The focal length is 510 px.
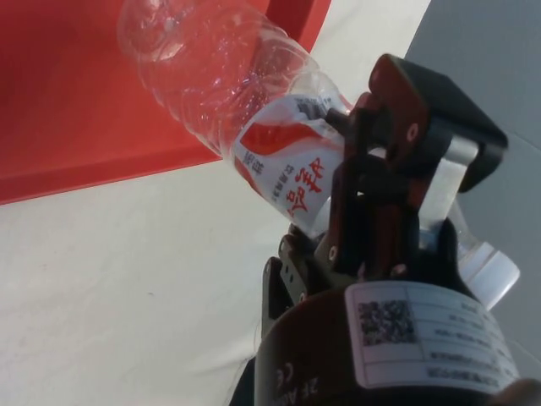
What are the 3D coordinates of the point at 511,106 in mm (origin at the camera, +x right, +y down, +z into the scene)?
(507, -223, 1097)

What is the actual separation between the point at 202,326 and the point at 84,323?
0.682 feet

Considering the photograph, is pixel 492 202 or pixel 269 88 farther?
pixel 492 202

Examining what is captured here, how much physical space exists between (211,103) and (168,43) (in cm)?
4.8

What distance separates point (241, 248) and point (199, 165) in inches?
6.89

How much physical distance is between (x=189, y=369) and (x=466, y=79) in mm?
868

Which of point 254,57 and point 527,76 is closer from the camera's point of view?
point 254,57

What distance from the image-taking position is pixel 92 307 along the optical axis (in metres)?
0.471

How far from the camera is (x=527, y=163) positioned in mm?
1092

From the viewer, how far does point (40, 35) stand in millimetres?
279

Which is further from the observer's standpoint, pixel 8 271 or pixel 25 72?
pixel 8 271

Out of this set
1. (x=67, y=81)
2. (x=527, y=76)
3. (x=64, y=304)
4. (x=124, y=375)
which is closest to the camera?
(x=67, y=81)

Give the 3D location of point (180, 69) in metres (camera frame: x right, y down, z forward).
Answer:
(-0.046, -0.072, 0.261)

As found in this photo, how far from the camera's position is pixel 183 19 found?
26.2 centimetres

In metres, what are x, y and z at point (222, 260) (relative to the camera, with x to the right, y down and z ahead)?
(-0.057, 0.055, 0.588)

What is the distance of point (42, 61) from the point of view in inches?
11.37

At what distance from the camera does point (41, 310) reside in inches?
16.71

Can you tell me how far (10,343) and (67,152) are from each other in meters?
0.187

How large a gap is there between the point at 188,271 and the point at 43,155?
251mm

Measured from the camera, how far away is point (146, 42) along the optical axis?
0.279m

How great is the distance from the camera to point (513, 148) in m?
1.108

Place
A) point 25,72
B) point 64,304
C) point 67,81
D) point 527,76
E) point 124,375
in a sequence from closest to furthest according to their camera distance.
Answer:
point 25,72 → point 67,81 → point 64,304 → point 124,375 → point 527,76

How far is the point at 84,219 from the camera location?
1.291ft
